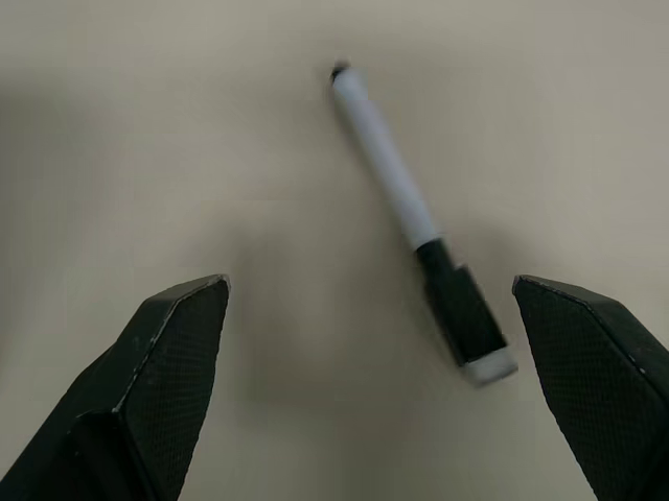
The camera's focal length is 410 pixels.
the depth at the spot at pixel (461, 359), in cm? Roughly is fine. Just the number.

11

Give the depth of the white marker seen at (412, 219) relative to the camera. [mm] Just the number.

127

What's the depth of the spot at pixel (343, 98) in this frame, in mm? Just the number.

139

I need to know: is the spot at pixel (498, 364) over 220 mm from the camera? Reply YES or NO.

NO

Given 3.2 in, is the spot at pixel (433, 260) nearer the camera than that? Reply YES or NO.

NO

